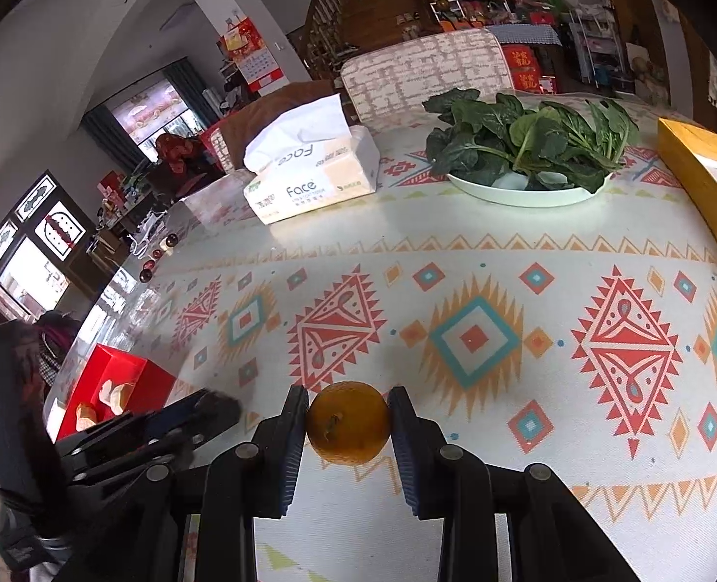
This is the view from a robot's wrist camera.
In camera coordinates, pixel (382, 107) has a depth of 65.8 centimetres.
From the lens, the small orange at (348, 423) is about 9.9 centimetres away.
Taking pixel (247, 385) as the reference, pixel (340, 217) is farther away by 9.5 centimetres.
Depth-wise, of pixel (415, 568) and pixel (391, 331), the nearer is pixel (415, 568).
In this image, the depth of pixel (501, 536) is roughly 8.4 centimetres.
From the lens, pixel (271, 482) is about 6.6 centimetres away.
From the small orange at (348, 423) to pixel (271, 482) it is 3.9 centimetres.
